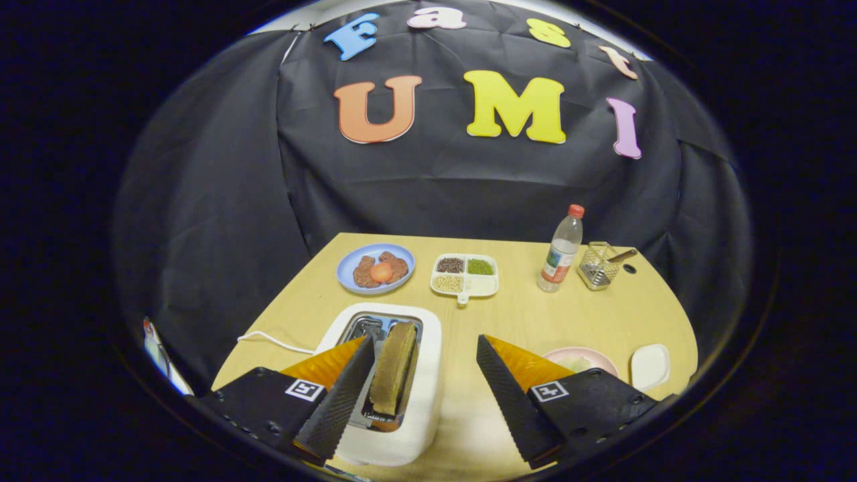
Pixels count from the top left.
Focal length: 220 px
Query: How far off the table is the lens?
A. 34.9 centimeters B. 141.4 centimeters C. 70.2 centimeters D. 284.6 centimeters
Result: A.
